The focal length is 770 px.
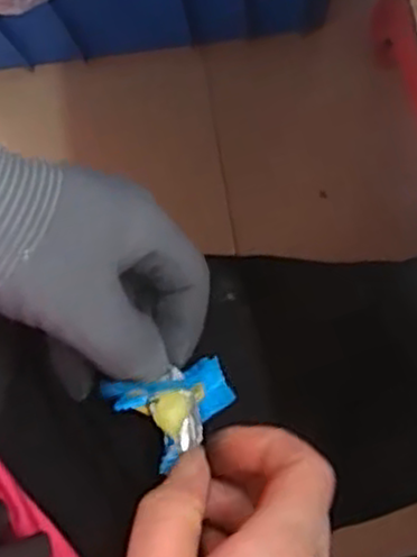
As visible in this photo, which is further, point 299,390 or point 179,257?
point 299,390

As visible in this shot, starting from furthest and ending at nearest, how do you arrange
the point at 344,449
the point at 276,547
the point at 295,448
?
the point at 344,449 > the point at 295,448 > the point at 276,547

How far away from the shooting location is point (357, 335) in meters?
0.42

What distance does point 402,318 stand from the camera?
1.365 feet

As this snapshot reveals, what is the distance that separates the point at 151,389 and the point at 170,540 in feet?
0.20

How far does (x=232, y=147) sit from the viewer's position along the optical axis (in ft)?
3.10

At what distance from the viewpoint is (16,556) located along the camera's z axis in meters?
0.27

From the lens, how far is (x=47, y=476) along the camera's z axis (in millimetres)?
324

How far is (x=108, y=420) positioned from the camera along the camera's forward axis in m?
0.34

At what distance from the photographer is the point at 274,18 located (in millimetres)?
911

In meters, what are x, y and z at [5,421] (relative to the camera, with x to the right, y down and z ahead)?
(-0.079, 0.054, 0.321)

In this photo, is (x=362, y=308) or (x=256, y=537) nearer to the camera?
(x=256, y=537)

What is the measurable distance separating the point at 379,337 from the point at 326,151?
0.54 meters

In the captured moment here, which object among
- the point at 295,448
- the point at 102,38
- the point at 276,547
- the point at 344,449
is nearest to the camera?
the point at 276,547

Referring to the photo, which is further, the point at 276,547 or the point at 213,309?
the point at 213,309

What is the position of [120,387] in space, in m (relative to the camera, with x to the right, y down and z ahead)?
(-0.034, 0.042, 0.319)

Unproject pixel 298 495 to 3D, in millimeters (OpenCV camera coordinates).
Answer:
(32, 74, 283)

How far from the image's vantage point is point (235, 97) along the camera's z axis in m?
0.94

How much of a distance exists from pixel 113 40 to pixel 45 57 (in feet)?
0.28

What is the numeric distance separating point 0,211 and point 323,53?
73.4 centimetres

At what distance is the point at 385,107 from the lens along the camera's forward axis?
2.923 ft

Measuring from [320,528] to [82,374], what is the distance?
0.374 feet

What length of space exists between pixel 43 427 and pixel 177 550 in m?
0.08
